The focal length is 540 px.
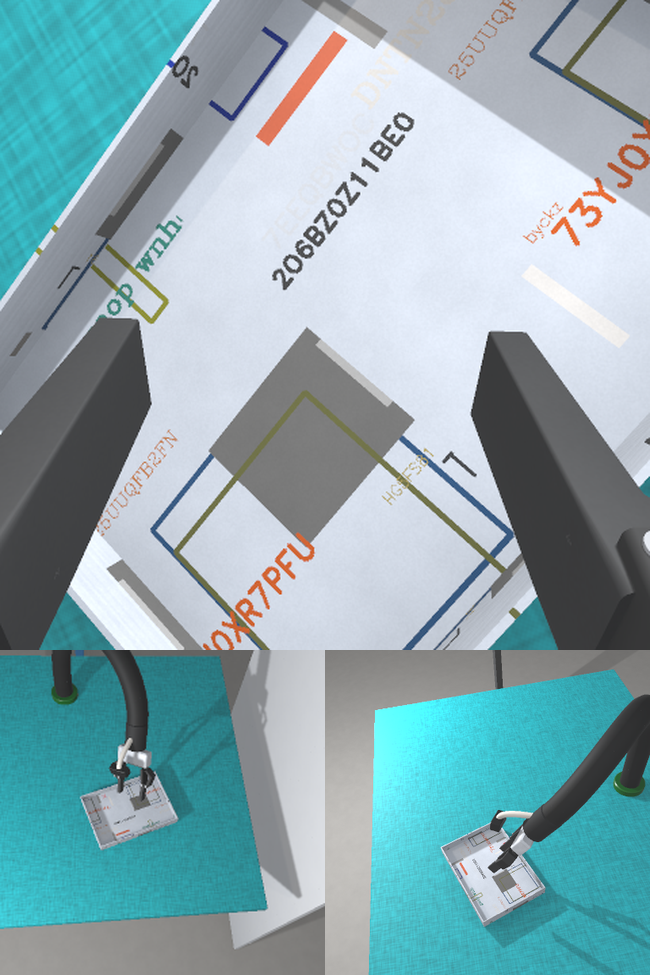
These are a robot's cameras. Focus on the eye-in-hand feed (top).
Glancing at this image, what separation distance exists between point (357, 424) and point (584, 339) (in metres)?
0.07

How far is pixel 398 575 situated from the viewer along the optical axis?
0.16 metres

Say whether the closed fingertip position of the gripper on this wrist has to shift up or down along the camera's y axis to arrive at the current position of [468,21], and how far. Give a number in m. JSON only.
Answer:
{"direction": "up", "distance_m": 0.104}

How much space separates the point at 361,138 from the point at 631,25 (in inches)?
3.29

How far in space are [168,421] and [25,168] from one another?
0.385 ft

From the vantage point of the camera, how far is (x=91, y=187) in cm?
17.2

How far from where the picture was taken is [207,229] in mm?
187

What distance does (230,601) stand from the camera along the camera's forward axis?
0.18 meters

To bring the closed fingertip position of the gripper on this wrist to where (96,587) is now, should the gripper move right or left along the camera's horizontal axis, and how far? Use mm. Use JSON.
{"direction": "left", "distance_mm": 70}

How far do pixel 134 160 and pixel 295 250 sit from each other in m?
0.06

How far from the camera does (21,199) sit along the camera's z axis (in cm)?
21.2

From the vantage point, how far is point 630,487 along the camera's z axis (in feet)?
0.23

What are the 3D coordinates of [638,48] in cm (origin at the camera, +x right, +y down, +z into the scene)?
(9.0, -8.0, 15.5)

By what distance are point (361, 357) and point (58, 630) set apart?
151 millimetres

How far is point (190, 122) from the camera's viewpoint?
188 millimetres

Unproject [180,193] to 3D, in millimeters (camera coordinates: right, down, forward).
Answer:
(-51, -47, 190)

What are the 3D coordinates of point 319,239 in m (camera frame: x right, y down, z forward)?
(-0.002, -0.028, 0.176)

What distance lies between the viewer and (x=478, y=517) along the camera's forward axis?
0.16 m

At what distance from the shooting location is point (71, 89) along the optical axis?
20.8 centimetres

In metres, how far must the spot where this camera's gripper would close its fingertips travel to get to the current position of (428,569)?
0.09
